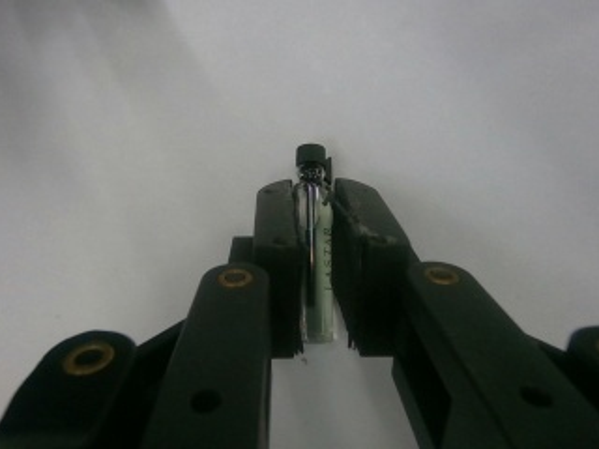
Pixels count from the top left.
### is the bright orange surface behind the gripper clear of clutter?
The surface is plain whitish grey rather than orange, and it does look clear of clutter.

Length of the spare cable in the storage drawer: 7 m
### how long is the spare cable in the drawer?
The spare cable in the storage drawer is 7 m long.

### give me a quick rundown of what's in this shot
Two black gripper fingers with brass-colored rings at the joints are closed around a small clear tube with a black cap. The tube has a pale greenish label with dark lettering running along it. Behind it is a plain whitish-grey surface.

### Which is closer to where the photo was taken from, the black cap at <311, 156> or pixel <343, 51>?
The black cap at <311, 156>.

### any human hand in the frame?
No, there's no human hand in view.

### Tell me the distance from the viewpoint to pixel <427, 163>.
109 mm.

